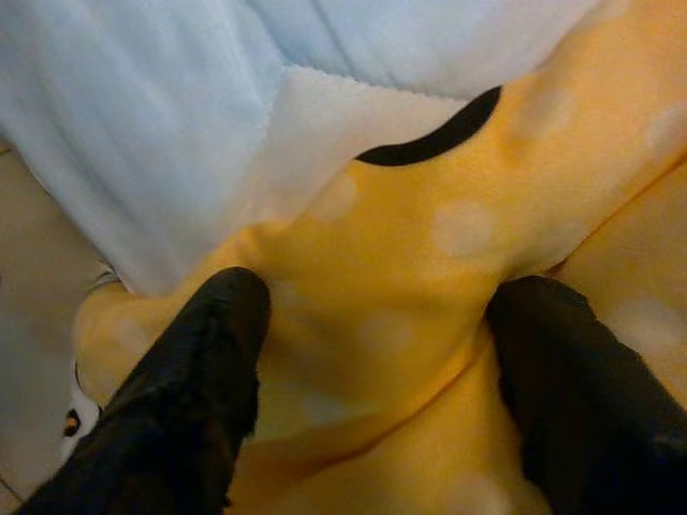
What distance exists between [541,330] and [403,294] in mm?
26

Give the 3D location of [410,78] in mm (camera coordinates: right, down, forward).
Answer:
(14, -34, 85)

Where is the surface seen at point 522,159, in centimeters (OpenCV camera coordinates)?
(3.4, -1.8, 8.2)

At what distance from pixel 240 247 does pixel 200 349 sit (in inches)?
1.67

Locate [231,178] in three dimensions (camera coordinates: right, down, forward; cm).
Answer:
(-2.7, -1.9, 10.7)

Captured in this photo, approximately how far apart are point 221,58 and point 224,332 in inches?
2.27

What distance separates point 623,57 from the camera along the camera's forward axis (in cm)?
7.9

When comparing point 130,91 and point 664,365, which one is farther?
point 130,91

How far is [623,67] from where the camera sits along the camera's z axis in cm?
7.9

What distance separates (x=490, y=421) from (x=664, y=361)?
0.033 m

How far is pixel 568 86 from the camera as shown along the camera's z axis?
80 millimetres

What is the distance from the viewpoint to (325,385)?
96mm

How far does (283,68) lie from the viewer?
0.095m

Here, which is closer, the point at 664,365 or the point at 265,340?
the point at 664,365

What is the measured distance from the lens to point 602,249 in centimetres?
8.6

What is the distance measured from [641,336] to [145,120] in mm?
114

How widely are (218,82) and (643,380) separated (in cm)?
9.6

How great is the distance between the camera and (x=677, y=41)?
78mm

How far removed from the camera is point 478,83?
0.085 meters

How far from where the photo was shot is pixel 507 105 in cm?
8.3

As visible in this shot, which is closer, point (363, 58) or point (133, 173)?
point (363, 58)
